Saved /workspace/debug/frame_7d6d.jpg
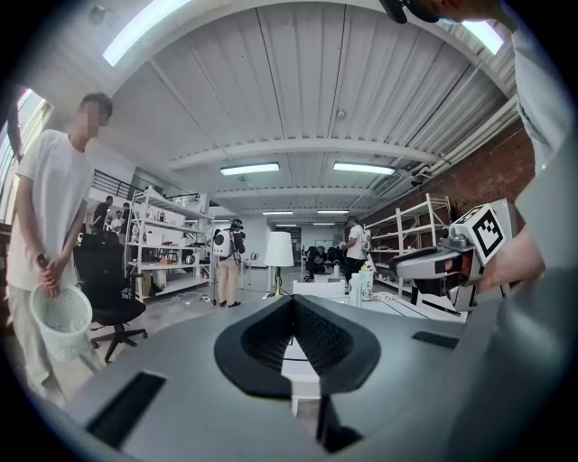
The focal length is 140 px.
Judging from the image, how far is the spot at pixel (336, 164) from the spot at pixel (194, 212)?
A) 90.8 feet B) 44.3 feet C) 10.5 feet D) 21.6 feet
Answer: C)
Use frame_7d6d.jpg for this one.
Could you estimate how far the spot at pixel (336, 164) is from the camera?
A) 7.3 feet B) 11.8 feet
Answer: A)
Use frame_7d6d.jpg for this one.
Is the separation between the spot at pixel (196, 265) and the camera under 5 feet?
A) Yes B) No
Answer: B)
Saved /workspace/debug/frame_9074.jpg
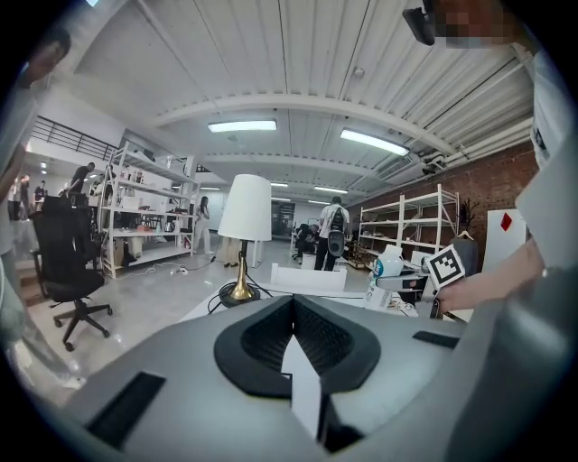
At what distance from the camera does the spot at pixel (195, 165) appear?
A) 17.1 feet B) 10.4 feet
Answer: B)
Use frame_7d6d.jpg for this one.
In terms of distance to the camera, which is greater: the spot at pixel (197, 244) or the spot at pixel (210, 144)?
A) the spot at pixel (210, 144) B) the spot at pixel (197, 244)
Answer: B)
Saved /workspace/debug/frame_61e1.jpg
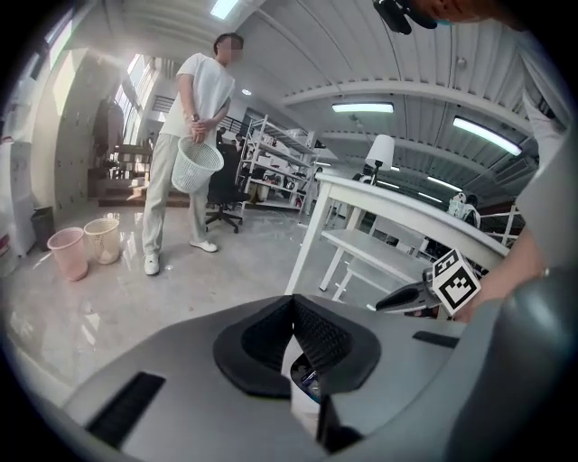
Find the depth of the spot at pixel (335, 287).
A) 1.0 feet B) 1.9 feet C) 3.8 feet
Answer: C)
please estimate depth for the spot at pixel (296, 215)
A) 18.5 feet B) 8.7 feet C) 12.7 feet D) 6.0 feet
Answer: C)
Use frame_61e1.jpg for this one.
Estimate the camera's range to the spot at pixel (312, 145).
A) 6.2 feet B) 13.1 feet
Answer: B)
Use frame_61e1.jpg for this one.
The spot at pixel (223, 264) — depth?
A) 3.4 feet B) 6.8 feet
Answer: A)
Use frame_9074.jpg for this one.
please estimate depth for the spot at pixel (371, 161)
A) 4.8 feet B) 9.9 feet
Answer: B)
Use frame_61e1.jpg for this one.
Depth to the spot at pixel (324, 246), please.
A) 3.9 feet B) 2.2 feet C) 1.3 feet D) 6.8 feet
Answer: D)
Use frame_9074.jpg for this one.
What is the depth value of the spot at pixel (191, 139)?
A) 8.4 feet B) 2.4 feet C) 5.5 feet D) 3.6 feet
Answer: A)
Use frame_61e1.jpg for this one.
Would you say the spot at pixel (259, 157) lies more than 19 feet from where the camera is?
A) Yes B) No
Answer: B)
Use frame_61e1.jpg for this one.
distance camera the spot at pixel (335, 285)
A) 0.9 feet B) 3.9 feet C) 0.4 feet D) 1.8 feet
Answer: B)
